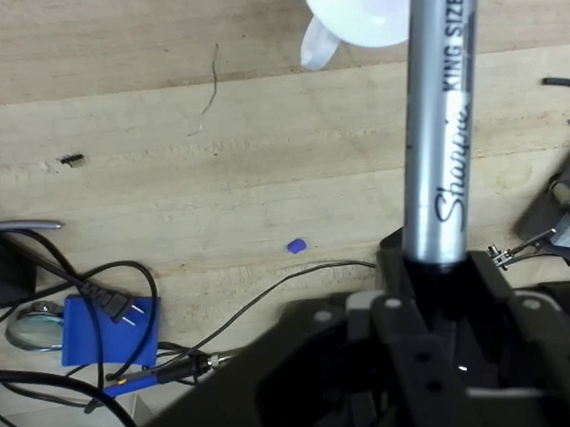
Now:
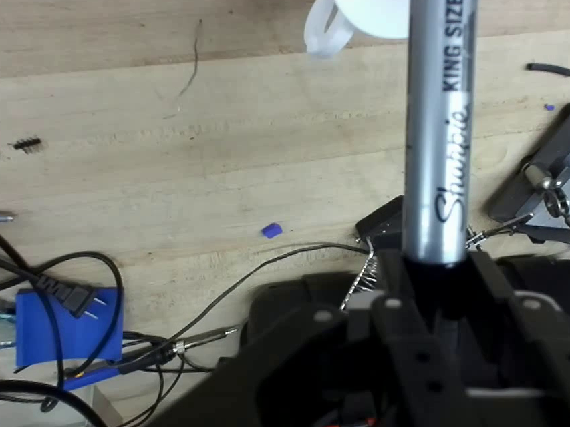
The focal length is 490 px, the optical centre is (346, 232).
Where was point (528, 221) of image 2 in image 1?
[555, 239]
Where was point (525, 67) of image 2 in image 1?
[541, 82]
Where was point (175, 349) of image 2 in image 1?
[209, 362]
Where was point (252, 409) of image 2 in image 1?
on the gripper
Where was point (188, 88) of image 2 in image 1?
[209, 107]
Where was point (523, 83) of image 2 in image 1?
[541, 98]
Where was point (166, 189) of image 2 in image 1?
[195, 203]
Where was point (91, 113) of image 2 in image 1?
[125, 130]
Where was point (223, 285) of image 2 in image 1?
[253, 300]
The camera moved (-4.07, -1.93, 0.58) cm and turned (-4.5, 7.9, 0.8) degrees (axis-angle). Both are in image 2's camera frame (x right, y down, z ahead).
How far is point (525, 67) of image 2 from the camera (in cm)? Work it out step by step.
In image 1: (541, 82)
Lens distortion: small
Corrected for the turn = (541, 82) rotated by (4.5, -7.9, -0.8) degrees = (468, 44)
Parallax in x = 468 - 525 = -57 px
Pixels from centre = 468 - 346 = 122 px
Depth = (focal length · move right - pixels from centre · move ahead) / parallax = (490 · (-4.07) - 122 · 0.58) / (-57) = (-1994.3 - 70.76) / (-57) = -2065.06 / (-57) = 36.2 cm
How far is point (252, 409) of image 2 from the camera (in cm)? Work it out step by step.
In image 1: it moves with the camera, so can't triangulate
Estimated depth ≈ 9.0 cm
